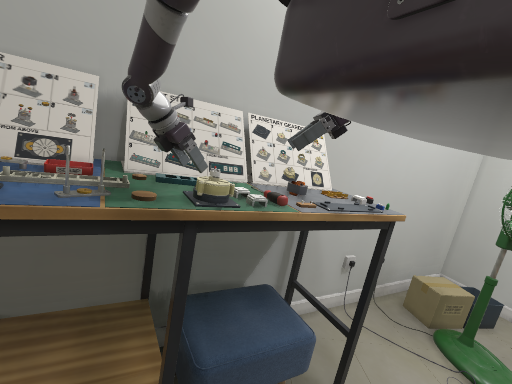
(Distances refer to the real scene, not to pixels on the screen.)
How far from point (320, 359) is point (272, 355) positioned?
60.0 cm

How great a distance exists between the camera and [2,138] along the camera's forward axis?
66.2 cm

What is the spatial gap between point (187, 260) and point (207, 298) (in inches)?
20.91

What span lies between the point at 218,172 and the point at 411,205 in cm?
182.4

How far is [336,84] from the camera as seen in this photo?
165 mm

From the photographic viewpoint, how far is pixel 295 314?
1100 mm

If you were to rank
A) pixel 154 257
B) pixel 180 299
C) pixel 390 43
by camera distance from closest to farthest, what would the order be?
pixel 390 43 → pixel 180 299 → pixel 154 257

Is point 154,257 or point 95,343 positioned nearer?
point 95,343

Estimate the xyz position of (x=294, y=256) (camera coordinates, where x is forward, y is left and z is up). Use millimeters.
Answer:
(1465, -213, -356)

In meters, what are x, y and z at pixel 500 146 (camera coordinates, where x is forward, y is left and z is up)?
(0.279, -0.257, 0.048)

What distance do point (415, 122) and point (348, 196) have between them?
0.980 metres

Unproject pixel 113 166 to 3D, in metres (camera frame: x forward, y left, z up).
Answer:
(0.847, 0.455, 0.081)

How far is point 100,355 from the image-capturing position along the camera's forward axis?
2.597 ft

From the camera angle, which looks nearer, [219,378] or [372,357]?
[219,378]

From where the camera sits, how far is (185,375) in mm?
828

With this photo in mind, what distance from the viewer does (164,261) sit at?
1147 millimetres

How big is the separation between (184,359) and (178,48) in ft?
3.456

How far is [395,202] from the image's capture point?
1864 mm

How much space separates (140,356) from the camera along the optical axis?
81.4cm

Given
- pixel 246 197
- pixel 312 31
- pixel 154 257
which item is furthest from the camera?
pixel 154 257

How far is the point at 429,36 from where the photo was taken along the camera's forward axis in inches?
4.19

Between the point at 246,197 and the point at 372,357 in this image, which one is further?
the point at 372,357

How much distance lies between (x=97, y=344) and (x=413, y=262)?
230.4 centimetres
